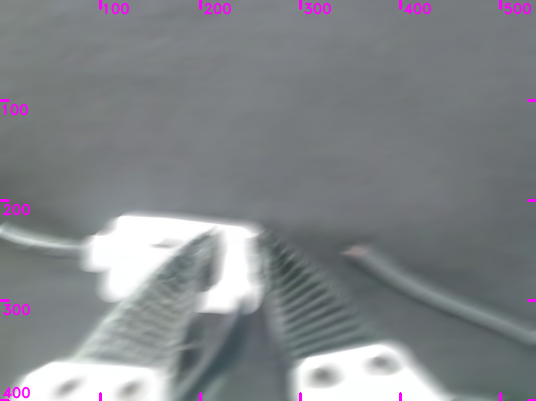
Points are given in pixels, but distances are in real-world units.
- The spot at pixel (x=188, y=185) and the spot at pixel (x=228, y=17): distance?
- Around 70mm.
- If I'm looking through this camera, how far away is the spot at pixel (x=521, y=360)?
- It's roughly 161mm from the lens.
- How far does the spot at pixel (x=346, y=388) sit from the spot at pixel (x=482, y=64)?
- It's about 144mm.
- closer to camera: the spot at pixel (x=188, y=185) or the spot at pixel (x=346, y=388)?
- The spot at pixel (x=346, y=388) is closer to the camera.
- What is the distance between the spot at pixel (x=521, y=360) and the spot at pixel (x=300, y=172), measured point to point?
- ~124mm
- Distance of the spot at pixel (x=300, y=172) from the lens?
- The camera is 155mm from the spot at pixel (x=300, y=172).
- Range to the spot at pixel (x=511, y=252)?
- 160mm.
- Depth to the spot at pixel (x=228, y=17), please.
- About 152mm from the camera.
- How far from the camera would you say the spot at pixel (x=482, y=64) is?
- Estimated at 157mm.
